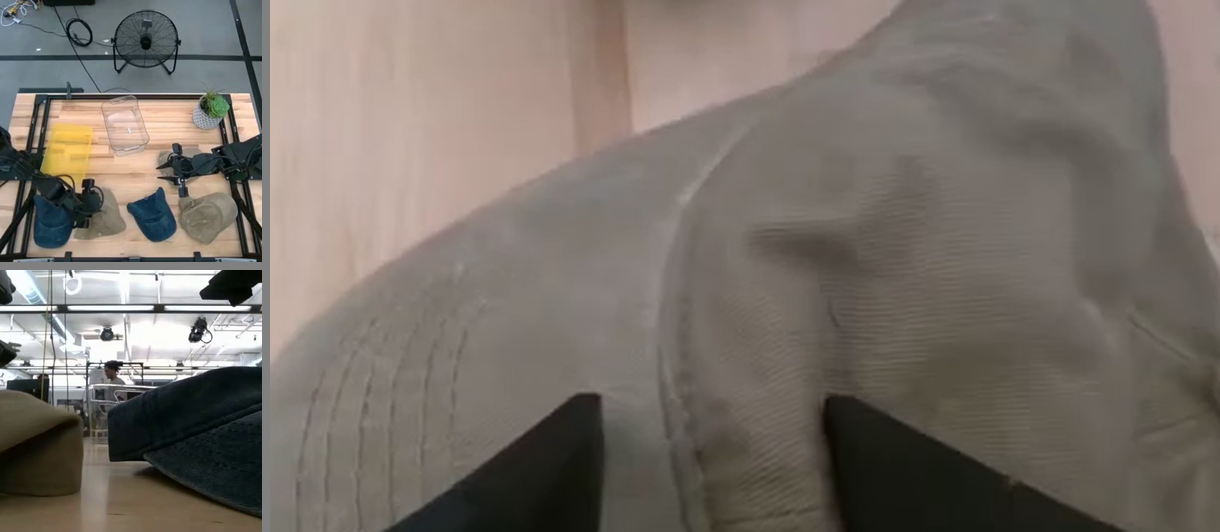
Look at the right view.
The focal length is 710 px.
Left or right of the claw is the tan hat located at (930, 258)?
[a] right
[b] left
a

Do the fingers need to come up or go down in the wrist cam's view to aim at the tan hat located at (930, 258)?
[a] down
[b] up
b

The tan hat located at (930, 258): how far in front of the fingers, along the direction the hand points?
1.7 centimeters

